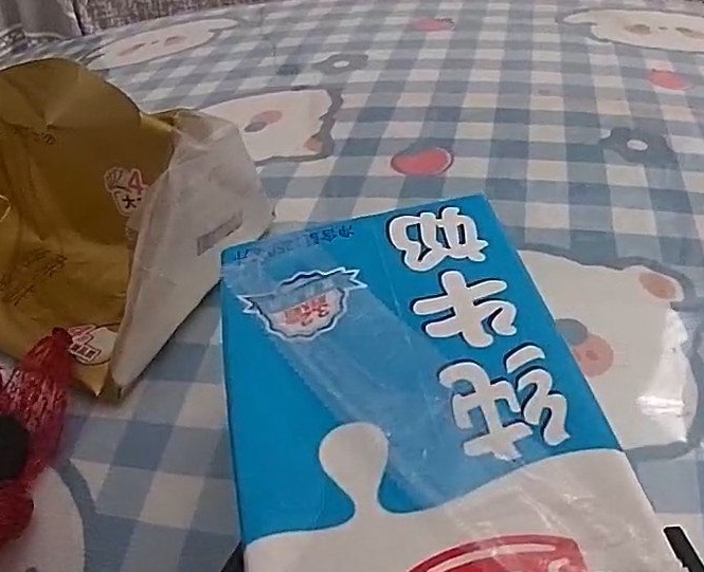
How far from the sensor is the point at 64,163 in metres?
0.20

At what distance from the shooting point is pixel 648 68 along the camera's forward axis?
300mm

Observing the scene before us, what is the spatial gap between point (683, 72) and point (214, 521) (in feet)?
0.99

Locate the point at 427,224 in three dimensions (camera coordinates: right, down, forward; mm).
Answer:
(16, -14, 145)

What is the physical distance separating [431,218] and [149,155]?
0.08 m

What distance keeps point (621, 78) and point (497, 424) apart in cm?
25.2

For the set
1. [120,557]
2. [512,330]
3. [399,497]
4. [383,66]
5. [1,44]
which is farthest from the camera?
[1,44]

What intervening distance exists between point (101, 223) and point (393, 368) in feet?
0.46

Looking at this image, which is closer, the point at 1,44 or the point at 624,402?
the point at 624,402

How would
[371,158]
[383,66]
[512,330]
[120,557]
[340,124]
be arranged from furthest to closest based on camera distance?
[383,66] > [340,124] > [371,158] > [120,557] > [512,330]

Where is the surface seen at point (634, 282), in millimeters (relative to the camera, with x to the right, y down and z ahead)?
(84, -2, 184)

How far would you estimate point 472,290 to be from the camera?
12.8 cm

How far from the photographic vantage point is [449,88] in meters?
0.30

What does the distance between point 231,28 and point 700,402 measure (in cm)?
38.8

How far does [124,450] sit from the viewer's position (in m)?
0.17

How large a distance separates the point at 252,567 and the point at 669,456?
10.2 cm

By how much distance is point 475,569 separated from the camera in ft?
0.28

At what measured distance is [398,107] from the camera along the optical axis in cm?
28.9

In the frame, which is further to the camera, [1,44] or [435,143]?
[1,44]

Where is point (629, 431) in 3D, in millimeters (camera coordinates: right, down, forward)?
(67, 35, 145)

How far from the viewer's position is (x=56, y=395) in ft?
0.56

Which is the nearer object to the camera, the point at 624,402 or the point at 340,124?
the point at 624,402

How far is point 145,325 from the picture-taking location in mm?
183
